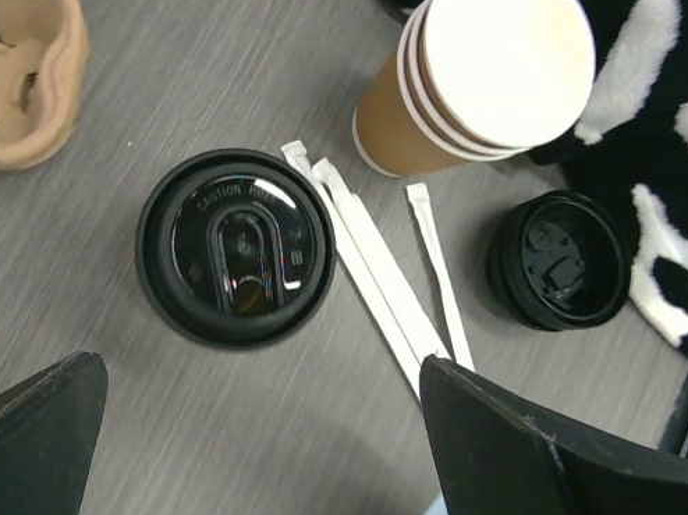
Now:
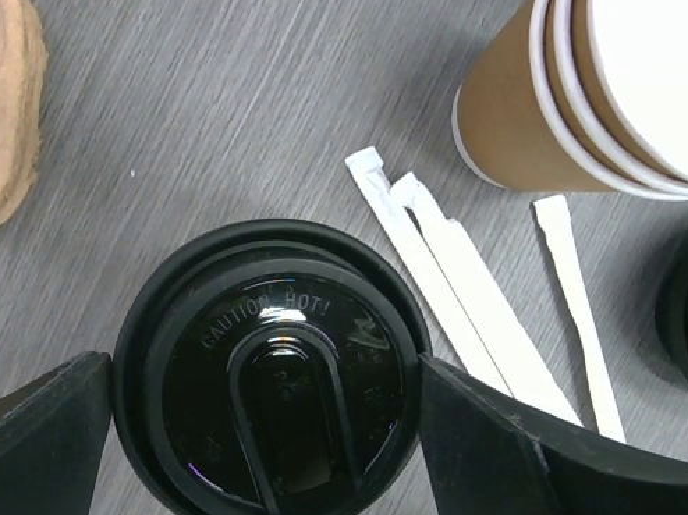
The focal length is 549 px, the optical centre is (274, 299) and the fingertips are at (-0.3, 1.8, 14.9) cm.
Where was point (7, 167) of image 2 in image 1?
[63, 116]
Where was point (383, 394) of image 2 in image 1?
[302, 257]
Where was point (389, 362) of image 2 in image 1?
[307, 237]
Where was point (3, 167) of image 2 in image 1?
[61, 115]
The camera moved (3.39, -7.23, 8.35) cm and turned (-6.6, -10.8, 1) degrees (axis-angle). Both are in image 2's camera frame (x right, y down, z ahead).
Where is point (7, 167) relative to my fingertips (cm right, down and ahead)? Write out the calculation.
Match in image 1: (63, 116)
Lens distortion: small
With the camera's turn undone = (63, 116) rotated by (6.6, 10.8, -1) degrees = (165, 57)
Shift in x = 165 − 7 = 158 px
Pixels from centre = 165 − 274 = -109 px
Depth = (focal length × move right − pixels from centre × move ahead) / shift = (549 × 3.39 − (-109) × 8.35) / 158 = (1861.11 − (-910.15)) / 158 = 2771.26 / 158 = 17.5 cm
Right of the camera = (x − centre x) × depth / focal length = (7 − 274) × 17.5 / 549 = -8.5 cm
Down from the camera = (y − centre y) × depth / focal length = (167 − 299) × 17.5 / 549 = -4.2 cm
From the fingertips = (right, down, depth) − fingertips = (-8.5, -4.2, 17.5) − (-0.3, 1.8, 14.9) = (-8.2, -6.0, 2.6) cm
Between the fingers? no
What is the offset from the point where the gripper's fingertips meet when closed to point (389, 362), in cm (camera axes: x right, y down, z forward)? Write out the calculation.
Match in image 1: (307, 237)
Lens distortion: small
With the camera's turn undone = (307, 237) rotated by (6.6, 10.8, -1) degrees = (413, 167)
Shift in y = 167 − 362 = -195 px
Pixels from centre = 167 − 299 = -132 px
Depth = (focal length × move down − pixels from centre × move ahead) / shift = (549 × (-7.23) − (-132) × 8.35) / (-195) = (-3969.27 − (-1102.2)) / (-195) = -2867.07 / (-195) = 14.7 cm
Right of the camera = (x − centre x) × depth / focal length = (389 − 274) × 14.7 / 549 = 3.1 cm
Down from the camera = (y − centre y) × depth / focal length = (362 − 299) × 14.7 / 549 = 1.7 cm
From the fingertips = (right, down, depth) − fingertips = (3.1, 1.7, 14.7) − (-0.3, 1.8, 14.9) = (3.4, -0.1, -0.2) cm
Between the fingers? maybe
